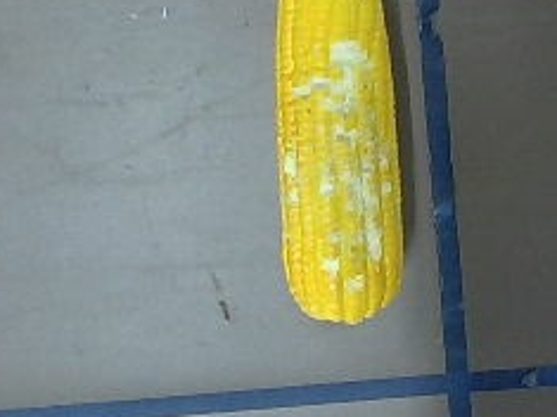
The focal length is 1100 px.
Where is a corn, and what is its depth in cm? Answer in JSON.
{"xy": [340, 150], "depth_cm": 42.2}
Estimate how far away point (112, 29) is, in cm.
46.8
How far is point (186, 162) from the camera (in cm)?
47.8
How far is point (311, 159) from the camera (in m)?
0.424
